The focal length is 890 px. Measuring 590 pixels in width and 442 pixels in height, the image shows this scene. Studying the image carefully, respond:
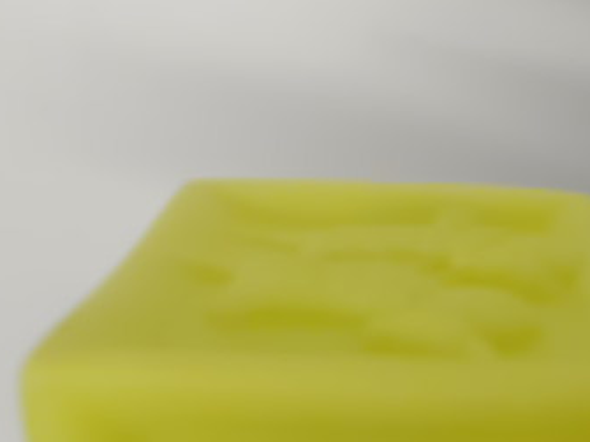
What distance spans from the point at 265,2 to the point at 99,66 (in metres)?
0.056

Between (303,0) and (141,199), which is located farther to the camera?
(141,199)

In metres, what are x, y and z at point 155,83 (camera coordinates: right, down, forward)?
(-0.044, -0.043, 0.286)

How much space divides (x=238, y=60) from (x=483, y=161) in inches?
3.30

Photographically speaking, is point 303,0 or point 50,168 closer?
point 303,0

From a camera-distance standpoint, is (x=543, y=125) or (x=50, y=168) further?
(x=50, y=168)

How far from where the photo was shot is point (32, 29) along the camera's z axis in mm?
286

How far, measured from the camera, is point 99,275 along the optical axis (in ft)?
1.016

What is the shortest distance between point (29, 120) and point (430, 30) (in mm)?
131

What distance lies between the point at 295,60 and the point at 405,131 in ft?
0.136

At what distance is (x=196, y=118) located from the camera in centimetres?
28.9

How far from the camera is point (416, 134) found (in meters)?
0.282

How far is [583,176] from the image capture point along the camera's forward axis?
278mm

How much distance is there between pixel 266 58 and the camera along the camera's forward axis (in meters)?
0.280

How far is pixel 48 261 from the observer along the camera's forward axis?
31.1cm

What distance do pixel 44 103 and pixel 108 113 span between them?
20 mm

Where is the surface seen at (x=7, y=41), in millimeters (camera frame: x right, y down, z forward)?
(-89, -56, 289)

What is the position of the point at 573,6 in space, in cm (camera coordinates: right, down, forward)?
(8.4, -6.5, 26.3)

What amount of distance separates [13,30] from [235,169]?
0.080 meters

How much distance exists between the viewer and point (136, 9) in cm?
27.9

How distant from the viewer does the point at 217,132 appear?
29.0cm
